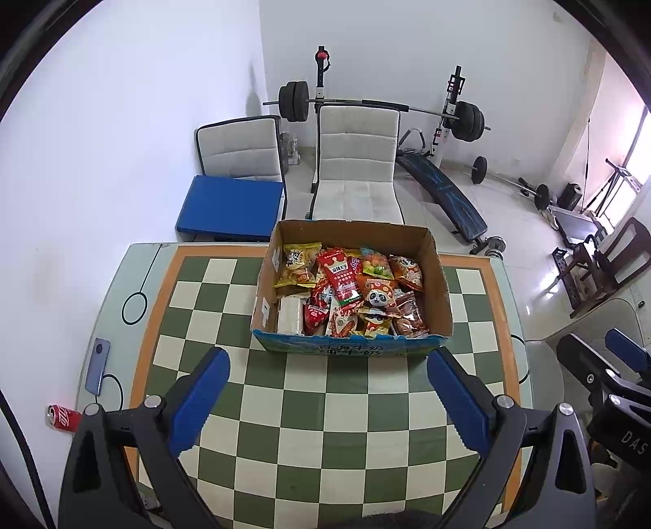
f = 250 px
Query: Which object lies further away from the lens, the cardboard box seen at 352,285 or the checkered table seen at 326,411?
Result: The cardboard box.
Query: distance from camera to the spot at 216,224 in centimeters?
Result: 92.7 cm.
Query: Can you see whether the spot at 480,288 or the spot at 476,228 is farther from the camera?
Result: The spot at 476,228.
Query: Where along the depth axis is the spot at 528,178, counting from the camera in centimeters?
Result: 192.2 cm.
